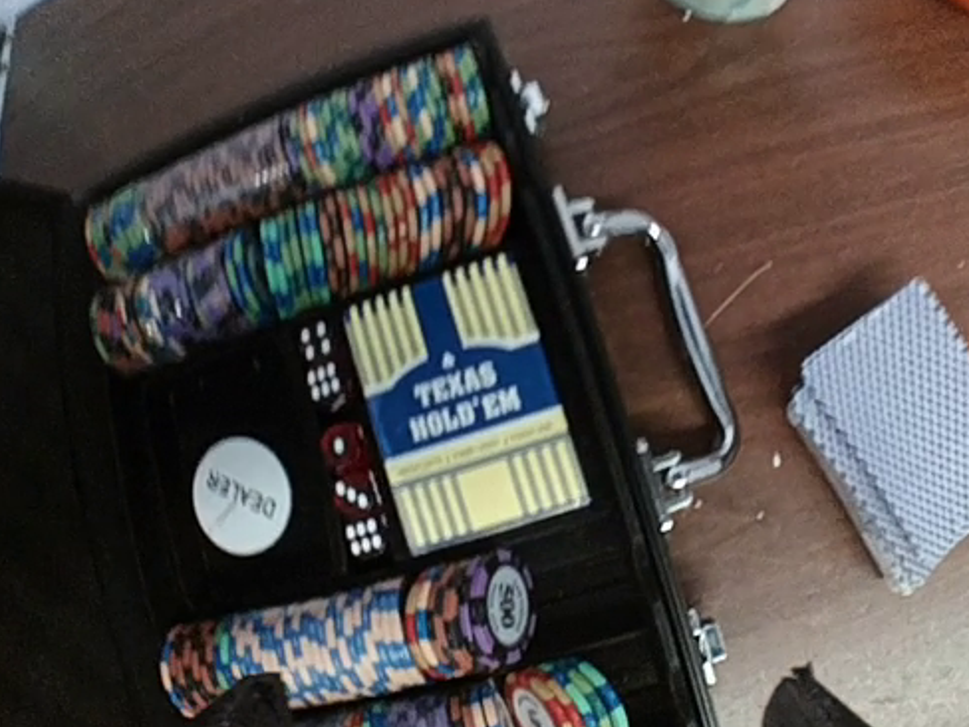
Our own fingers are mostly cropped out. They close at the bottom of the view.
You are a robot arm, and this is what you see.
I need the distance between the fingertips and the case handle at 588,227. Measure in cm. Answer: Around 17.7 centimeters, I'd say.
